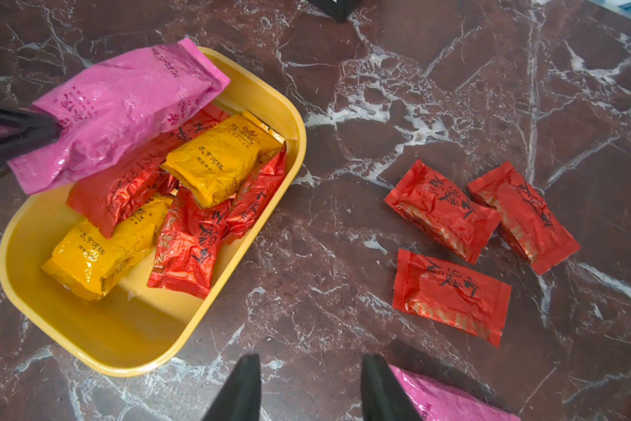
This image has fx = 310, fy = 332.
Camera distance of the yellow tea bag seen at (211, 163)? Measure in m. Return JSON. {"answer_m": 0.267}
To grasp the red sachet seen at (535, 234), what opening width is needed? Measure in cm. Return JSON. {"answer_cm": 5.5}
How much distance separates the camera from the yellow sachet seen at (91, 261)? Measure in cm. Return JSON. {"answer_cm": 25.7}
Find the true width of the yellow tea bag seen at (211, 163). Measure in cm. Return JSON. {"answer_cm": 5.5}
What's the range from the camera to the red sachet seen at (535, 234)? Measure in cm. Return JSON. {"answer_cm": 30.2}
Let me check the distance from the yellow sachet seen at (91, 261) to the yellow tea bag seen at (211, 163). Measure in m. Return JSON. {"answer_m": 0.123}
